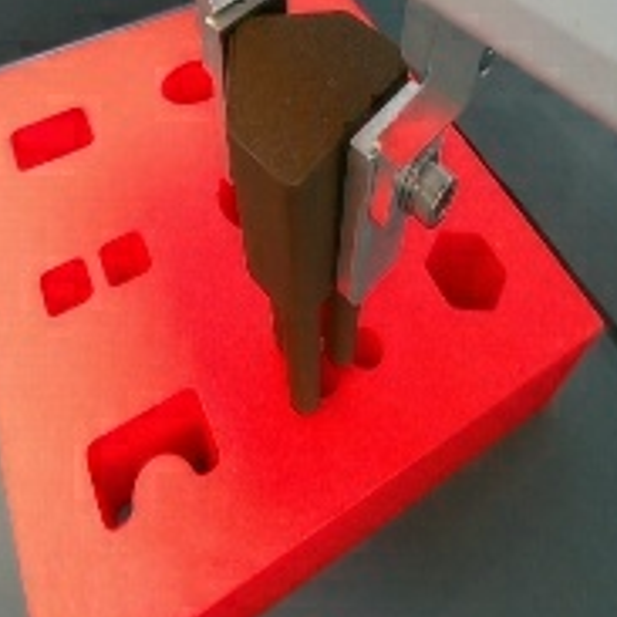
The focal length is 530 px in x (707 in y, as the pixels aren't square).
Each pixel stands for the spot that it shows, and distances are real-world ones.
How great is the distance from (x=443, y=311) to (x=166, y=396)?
0.114 m

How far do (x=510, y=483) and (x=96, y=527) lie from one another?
7.02 inches

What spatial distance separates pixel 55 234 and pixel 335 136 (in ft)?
0.509

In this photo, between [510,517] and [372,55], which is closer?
[372,55]

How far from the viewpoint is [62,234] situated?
8.60 inches

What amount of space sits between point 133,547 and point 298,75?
0.394ft

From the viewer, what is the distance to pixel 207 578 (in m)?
0.164

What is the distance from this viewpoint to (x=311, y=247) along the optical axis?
0.125 metres

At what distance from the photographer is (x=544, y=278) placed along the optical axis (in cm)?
23.3

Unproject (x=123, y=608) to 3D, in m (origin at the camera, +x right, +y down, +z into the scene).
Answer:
(-0.057, 0.069, 0.157)

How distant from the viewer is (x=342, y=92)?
0.387 feet

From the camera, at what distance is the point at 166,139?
25.0cm

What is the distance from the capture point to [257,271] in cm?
14.2

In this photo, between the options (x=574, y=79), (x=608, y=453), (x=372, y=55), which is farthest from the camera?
(x=608, y=453)

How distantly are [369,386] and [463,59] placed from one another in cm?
11.7

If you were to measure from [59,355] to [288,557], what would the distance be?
4.01 inches

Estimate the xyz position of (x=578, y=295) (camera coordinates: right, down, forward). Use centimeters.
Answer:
(11.5, -0.4, 23.1)

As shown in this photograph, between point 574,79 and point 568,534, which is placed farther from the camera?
point 568,534

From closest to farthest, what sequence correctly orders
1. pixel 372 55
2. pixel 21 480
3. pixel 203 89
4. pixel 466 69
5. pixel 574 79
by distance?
pixel 574 79
pixel 466 69
pixel 372 55
pixel 21 480
pixel 203 89

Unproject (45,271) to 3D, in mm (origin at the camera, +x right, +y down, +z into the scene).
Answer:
(-108, -11, 209)

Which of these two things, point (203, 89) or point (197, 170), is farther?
point (203, 89)

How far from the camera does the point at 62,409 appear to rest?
18.4 cm

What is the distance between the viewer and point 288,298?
137 mm
